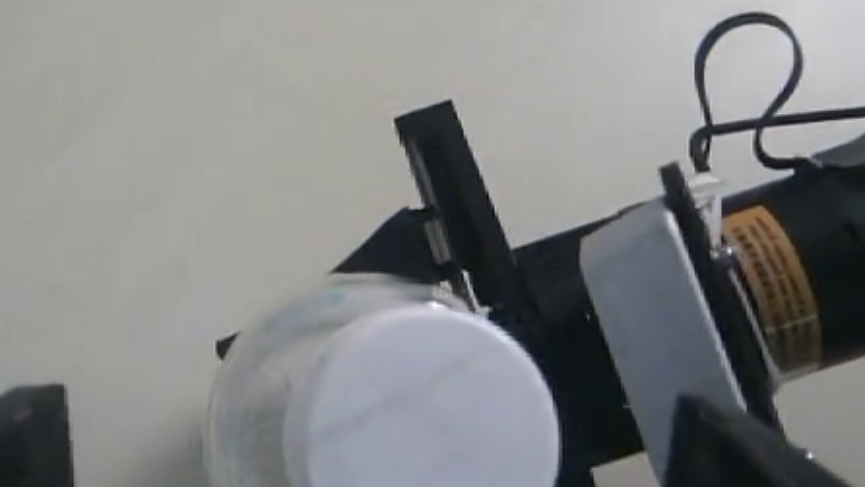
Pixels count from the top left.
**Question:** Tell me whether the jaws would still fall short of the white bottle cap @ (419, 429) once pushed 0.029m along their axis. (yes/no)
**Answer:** no

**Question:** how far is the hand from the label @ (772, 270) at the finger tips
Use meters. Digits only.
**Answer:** 0.161

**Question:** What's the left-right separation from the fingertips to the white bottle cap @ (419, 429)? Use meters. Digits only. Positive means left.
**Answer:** -0.005

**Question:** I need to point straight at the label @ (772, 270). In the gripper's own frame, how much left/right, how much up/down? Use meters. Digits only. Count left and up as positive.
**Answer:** -0.101, -0.029

